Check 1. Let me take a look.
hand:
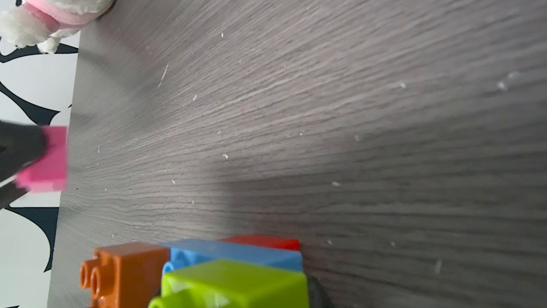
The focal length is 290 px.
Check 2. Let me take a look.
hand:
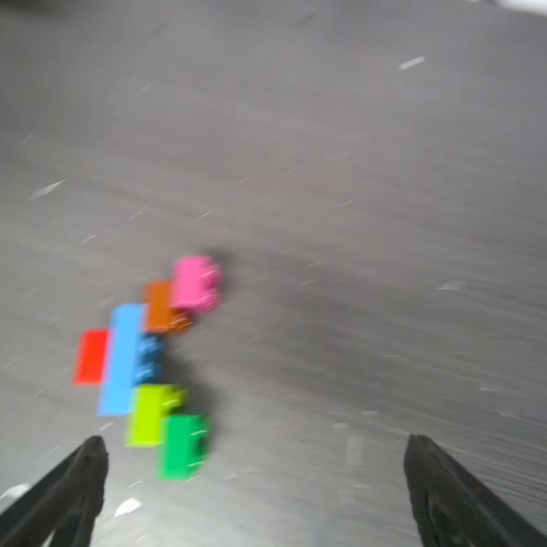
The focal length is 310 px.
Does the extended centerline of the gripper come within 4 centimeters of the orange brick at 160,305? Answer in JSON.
{"answer": false}
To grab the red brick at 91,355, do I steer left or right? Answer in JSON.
{"answer": "left"}
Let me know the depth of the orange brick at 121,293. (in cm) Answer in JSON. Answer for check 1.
{"answer_cm": 9.2}
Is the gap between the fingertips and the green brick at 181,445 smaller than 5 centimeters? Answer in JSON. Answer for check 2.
{"answer": false}
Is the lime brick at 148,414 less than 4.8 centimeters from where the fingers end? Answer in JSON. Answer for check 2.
{"answer": false}
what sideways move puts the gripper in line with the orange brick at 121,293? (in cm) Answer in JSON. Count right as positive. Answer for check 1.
{"right_cm": -4.1}
